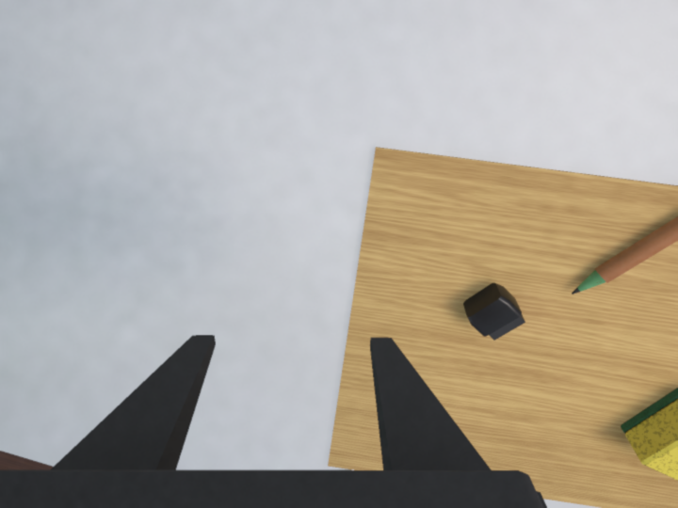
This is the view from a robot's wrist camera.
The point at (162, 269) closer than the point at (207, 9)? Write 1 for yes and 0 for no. 0
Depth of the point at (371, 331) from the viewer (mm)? roughly 279 millimeters
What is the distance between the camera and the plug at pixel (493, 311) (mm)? roughly 237 millimeters
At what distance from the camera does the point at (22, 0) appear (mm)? roughly 194 millimeters
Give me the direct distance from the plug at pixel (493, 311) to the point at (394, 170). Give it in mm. roughly 103 millimeters
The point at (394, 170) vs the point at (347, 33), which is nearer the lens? the point at (347, 33)
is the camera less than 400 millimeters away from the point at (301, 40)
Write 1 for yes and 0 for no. 1
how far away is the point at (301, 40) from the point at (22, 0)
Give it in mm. roughly 138 millimeters
